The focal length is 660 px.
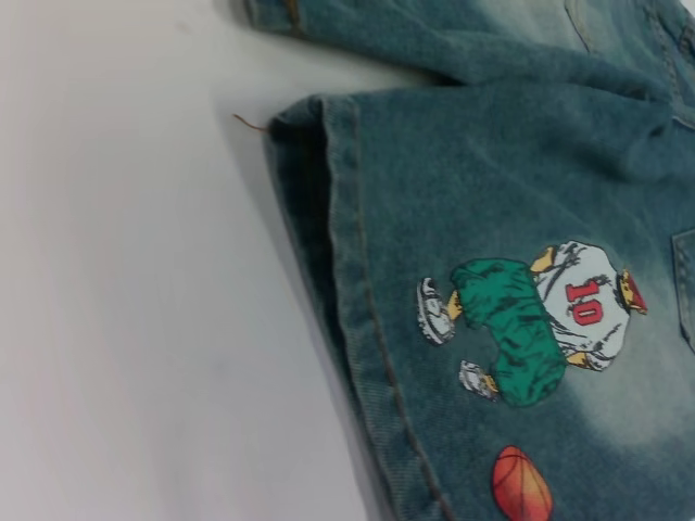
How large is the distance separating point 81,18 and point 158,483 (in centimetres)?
12.9

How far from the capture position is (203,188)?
19.5 cm

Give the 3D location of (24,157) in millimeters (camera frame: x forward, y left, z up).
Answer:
(165, 78, 26)

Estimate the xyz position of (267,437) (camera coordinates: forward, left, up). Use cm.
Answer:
(17.9, 2.0, -4.7)

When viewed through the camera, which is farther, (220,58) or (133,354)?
(220,58)

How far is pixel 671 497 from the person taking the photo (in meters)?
0.277

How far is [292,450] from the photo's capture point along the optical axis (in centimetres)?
18.3

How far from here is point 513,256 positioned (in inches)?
10.86

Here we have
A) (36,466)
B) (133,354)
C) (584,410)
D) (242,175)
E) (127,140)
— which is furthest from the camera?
(584,410)

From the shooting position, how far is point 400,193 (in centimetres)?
24.4

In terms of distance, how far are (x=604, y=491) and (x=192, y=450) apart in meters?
0.170

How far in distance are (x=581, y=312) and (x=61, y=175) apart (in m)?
0.224

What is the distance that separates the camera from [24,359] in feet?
0.487

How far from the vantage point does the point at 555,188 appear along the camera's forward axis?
12.68 inches

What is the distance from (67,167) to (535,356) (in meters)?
0.185

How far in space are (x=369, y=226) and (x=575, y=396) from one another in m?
0.117

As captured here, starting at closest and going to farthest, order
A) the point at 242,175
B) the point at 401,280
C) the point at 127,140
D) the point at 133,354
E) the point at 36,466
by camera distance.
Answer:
the point at 36,466 < the point at 133,354 < the point at 127,140 < the point at 242,175 < the point at 401,280

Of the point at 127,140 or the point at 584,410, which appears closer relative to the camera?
the point at 127,140

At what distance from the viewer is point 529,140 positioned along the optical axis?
305 mm

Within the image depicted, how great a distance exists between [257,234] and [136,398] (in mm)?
63

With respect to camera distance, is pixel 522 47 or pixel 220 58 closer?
pixel 220 58

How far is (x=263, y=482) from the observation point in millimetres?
174

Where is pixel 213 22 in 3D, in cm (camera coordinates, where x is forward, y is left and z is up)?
(22.2, 4.2, 8.1)
